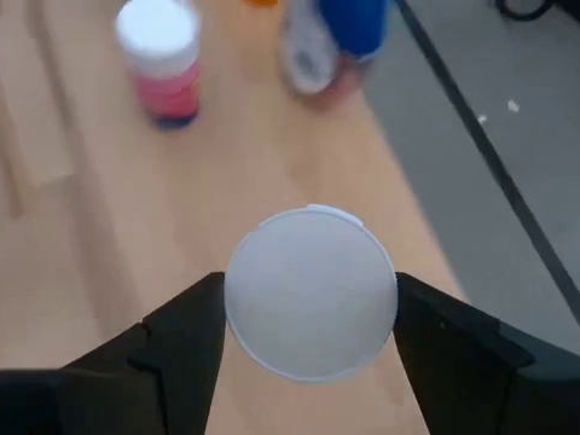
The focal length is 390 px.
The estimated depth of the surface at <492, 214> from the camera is 1.41 meters.
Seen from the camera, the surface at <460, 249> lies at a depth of 1.34 meters.
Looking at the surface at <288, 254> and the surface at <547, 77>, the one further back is the surface at <547, 77>.
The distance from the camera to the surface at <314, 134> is 0.28 meters.
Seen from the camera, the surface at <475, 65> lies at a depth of 1.61 meters.
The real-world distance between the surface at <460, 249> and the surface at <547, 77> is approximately 0.91 meters.
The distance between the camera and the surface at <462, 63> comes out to 1.60 meters.
